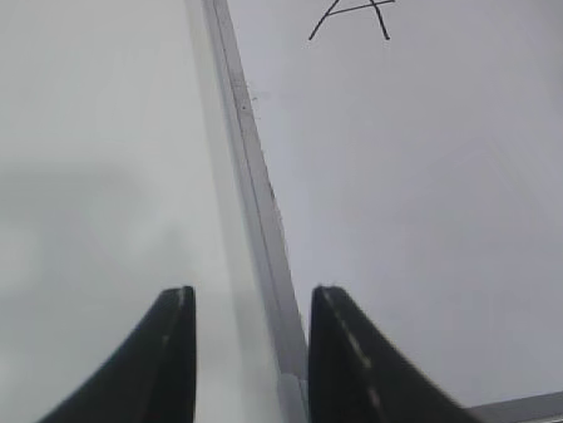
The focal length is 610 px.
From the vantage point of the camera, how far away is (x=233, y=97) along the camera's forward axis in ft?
1.451

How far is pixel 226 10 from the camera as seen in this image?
0.496 meters

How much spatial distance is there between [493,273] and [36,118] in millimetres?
317

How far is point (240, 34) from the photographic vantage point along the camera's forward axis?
1.574 feet

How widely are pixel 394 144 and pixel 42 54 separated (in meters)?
0.276

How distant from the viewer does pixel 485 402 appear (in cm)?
33.0

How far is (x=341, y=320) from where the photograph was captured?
0.103 m

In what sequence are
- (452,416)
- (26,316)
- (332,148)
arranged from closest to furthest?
(452,416) < (26,316) < (332,148)

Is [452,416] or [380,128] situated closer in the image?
[452,416]

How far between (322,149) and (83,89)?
183 millimetres

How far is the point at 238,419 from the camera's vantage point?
0.320 m

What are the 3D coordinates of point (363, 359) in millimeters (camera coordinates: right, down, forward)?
(12, 21, 92)

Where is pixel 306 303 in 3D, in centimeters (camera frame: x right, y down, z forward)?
(1.4, 5.2, 35.5)

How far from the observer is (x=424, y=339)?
34.7 centimetres

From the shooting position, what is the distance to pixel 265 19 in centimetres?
49.1

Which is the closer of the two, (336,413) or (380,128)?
(336,413)

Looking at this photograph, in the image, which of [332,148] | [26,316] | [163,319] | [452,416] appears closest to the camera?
[452,416]

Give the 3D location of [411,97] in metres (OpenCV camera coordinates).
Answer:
(0.094, -0.082, 0.448)

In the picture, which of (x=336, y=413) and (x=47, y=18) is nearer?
(x=336, y=413)

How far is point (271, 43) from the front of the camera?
0.475 metres

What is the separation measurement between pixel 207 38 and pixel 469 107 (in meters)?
0.204

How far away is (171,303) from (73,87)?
0.379 meters

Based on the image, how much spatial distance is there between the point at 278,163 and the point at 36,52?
0.217 m
